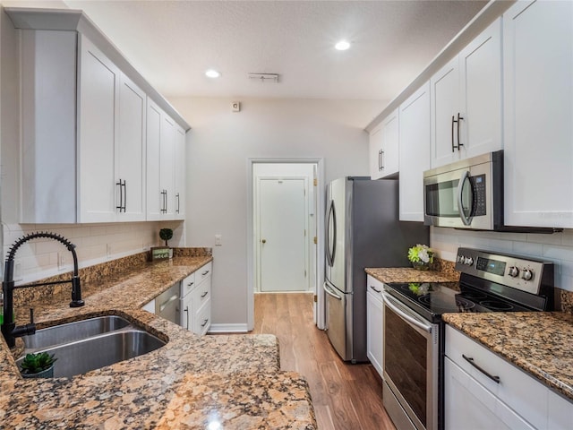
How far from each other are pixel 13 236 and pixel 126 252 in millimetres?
1163

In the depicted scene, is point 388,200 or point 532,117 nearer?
point 532,117

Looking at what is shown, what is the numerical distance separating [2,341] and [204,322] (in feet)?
6.93

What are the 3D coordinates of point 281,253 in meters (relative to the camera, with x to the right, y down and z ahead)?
(-0.09, 0.66, 4.98)

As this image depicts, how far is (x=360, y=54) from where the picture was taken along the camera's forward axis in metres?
2.45

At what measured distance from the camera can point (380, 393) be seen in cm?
221

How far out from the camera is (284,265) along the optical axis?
16.4 ft

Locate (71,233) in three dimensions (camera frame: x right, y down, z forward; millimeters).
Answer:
(-1456, 124, 1946)

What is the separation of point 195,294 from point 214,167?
1454 millimetres

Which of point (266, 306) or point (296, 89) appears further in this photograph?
point (266, 306)

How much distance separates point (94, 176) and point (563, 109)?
89.3 inches

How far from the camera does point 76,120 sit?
61.1 inches

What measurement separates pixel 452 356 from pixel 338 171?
93.8 inches

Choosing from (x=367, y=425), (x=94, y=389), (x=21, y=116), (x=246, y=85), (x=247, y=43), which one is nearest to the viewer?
(x=94, y=389)

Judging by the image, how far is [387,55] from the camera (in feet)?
8.13

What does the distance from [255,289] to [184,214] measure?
2209 mm

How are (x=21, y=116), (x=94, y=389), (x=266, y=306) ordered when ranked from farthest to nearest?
1. (x=266, y=306)
2. (x=21, y=116)
3. (x=94, y=389)

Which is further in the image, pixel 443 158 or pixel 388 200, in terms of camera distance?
pixel 388 200

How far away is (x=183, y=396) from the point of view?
620mm

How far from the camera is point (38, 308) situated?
150 cm

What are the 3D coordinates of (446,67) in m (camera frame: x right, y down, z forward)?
(1.05, -0.97, 1.90)

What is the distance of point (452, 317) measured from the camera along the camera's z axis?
1335 millimetres

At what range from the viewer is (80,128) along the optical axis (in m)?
1.56
